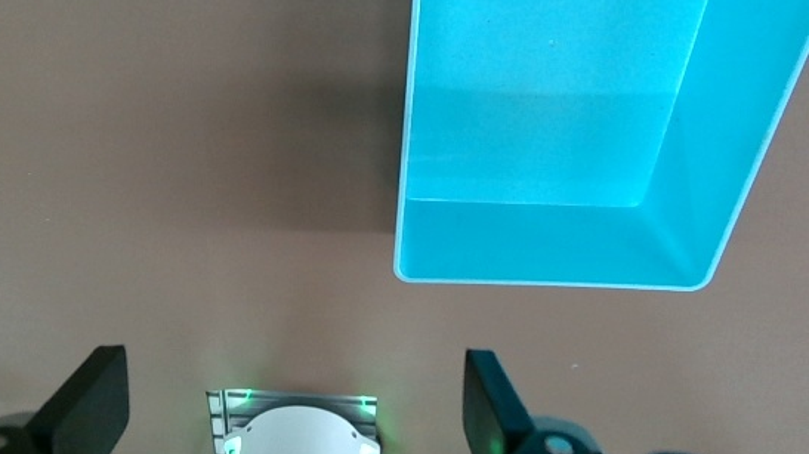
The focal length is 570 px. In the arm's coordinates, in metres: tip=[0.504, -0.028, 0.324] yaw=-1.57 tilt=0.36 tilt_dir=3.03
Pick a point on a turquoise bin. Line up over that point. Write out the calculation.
Turquoise bin: pixel (610, 17)
Spot straight below the gripper: (337, 44)
Offset right in the picture: about 0.209 m
Offset up in the picture: about 0.021 m
Picture right, in the arm's axes = (cos(yaw), sin(yaw)) = (cos(-1.57), sin(-1.57)) = (0.001, -1.000)
Picture up, in the arm's axes = (-sin(yaw), cos(yaw)) = (1.000, 0.001)
Move = offset right * picture right + offset up * picture up = 0.209 * (0.001, -1.000) + 0.021 * (1.000, 0.001) = (0.021, -0.209) m
New position = tip + move = (0.504, -0.028) + (0.021, -0.209) = (0.525, -0.237) m
Length of the move = sqrt(0.021^2 + (-0.209)^2) = 0.210 m
Already lined up (within 0.02 m)? 0.210 >= 0.02, so no
